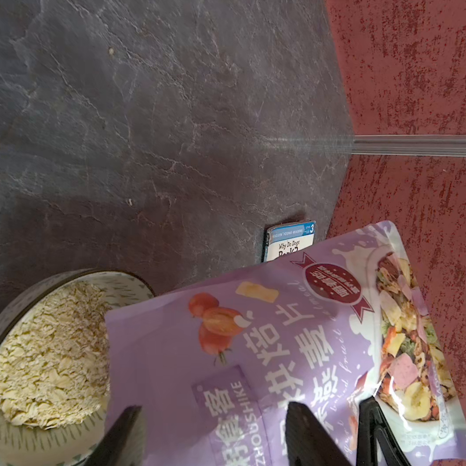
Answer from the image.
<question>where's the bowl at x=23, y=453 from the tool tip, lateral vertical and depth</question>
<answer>The end effector reaches the bowl with its fingertips after moving 10.6 cm to the left, 8.0 cm down and 3.7 cm forward.</answer>
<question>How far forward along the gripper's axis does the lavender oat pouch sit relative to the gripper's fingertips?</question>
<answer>The lavender oat pouch lies ahead of the gripper tips, along the gripper axis, by 6.4 cm.</answer>
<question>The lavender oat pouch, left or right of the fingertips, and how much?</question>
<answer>The arm's lateral step to align the jaws with the lavender oat pouch is 5.2 cm to the right.</answer>
